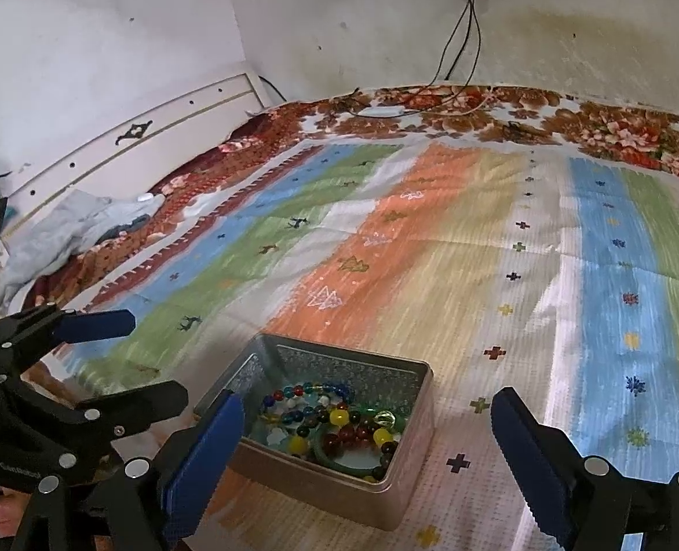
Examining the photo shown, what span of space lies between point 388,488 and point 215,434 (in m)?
0.10

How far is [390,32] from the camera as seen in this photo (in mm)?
986

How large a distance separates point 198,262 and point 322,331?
283mm

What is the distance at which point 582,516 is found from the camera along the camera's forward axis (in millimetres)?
49

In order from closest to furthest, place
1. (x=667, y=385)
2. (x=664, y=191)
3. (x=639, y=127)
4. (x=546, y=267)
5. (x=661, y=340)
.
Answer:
(x=667, y=385) < (x=661, y=340) < (x=546, y=267) < (x=664, y=191) < (x=639, y=127)

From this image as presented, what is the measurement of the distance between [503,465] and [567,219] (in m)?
0.37

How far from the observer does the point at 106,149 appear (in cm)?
86.8

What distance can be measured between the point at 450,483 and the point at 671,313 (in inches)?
12.19

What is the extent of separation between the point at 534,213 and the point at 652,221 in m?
0.21

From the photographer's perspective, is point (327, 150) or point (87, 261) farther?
point (327, 150)

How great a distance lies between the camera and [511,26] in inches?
30.84

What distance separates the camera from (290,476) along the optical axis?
0.602ft

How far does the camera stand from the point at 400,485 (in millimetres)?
168

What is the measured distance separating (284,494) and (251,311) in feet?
0.73

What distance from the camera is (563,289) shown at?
1.066ft

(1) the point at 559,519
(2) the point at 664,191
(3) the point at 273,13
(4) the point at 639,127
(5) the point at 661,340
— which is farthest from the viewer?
(3) the point at 273,13

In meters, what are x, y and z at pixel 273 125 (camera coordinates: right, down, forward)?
(-0.232, -0.514, 1.136)

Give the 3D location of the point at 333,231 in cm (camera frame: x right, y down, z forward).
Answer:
(-0.8, -6.5, 52.2)

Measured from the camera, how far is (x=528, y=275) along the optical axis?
35.7cm

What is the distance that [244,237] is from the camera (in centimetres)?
56.6

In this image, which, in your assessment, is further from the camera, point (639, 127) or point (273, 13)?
point (273, 13)

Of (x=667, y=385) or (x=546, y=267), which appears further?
(x=546, y=267)

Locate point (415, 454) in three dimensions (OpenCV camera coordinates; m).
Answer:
(0.045, 0.110, 0.196)
